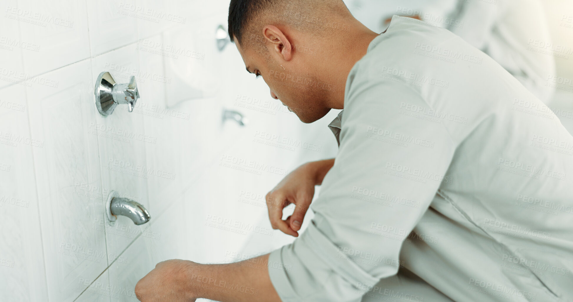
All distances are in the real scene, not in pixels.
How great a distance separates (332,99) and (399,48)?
0.25 metres

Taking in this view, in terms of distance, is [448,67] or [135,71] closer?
[448,67]

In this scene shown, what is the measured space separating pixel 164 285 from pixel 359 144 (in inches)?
15.3

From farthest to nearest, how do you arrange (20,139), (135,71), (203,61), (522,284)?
(203,61) → (135,71) → (522,284) → (20,139)

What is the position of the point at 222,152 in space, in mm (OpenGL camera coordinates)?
(-189, -5, -1333)

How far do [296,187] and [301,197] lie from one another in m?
0.04

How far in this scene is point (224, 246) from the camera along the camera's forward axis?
145 centimetres

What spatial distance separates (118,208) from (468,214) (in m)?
0.59

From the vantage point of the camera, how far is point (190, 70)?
1.02m

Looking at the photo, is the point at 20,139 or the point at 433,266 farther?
the point at 433,266

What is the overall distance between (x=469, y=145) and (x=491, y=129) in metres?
0.04

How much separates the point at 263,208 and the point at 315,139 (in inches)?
31.5

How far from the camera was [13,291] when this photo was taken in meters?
0.61

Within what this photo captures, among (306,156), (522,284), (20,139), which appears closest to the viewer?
(20,139)

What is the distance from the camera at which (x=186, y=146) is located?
1102mm

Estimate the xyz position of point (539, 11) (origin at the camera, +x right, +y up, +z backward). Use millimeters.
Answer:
(1024, 566, -1825)

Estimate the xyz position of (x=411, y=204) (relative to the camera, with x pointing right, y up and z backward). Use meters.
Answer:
(0.16, -0.07, -0.59)

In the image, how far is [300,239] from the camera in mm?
651

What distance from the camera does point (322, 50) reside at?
0.81 metres

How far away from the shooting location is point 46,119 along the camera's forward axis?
0.63m

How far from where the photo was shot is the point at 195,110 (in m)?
1.12

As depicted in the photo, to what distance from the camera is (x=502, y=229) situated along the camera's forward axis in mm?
684

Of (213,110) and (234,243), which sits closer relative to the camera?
(213,110)
